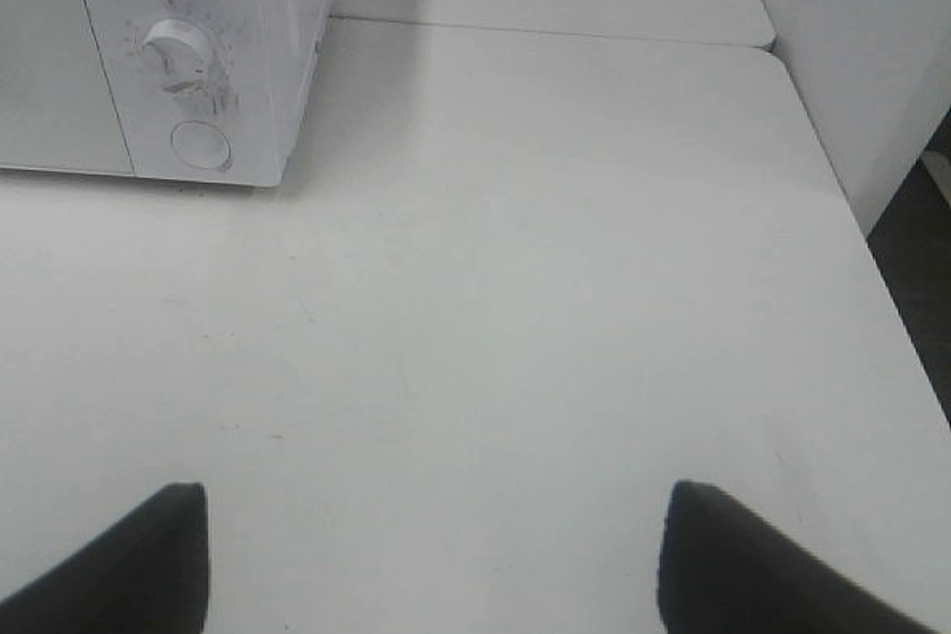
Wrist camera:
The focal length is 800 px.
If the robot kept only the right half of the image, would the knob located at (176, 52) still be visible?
no
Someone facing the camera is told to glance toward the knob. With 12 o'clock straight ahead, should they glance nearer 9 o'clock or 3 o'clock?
3 o'clock
